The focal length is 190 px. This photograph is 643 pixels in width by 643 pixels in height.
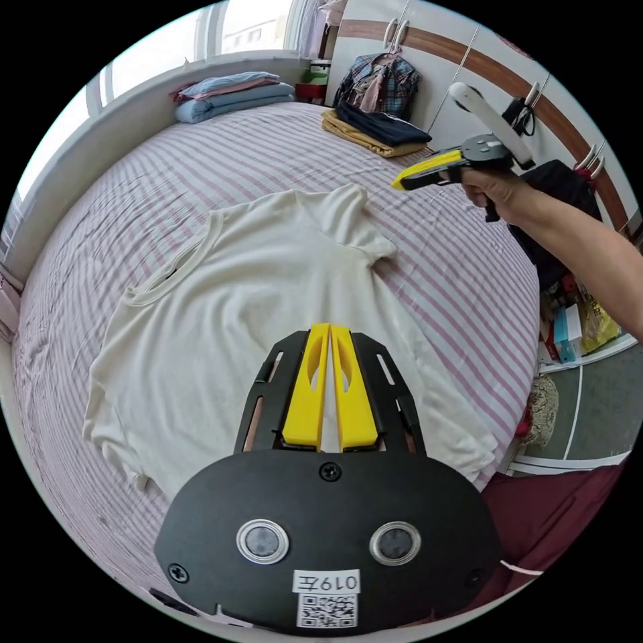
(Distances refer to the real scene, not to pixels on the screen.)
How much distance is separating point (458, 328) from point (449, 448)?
225mm

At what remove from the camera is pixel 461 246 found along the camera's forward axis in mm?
392

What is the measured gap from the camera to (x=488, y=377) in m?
0.293

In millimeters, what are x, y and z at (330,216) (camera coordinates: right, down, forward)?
(11, -228, 356)

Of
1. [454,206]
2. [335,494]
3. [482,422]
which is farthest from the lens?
[454,206]

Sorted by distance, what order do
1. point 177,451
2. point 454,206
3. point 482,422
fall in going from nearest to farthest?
1. point 177,451
2. point 482,422
3. point 454,206

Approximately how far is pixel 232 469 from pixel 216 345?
24.9 cm

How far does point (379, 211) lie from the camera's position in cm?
38.5

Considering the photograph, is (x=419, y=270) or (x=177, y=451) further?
(x=419, y=270)

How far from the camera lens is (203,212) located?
0.324 m

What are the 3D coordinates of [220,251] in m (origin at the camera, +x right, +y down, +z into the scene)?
(-0.195, -0.136, 0.300)

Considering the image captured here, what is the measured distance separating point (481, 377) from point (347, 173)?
0.595 m

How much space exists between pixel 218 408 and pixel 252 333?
12.1cm

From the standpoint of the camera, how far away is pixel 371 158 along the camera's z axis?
1.555ft

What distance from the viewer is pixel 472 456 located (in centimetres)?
23.5

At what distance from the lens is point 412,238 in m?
0.372

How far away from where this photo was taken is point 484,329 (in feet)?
1.069

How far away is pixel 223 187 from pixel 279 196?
16.0 centimetres

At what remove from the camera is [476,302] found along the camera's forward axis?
34.5 centimetres

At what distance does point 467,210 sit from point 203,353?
82.4 cm

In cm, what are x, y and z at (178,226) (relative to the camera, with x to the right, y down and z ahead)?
(-33.3, -22.4, 31.2)

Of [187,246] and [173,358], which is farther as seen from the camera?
[187,246]

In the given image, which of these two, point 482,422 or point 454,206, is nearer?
point 482,422
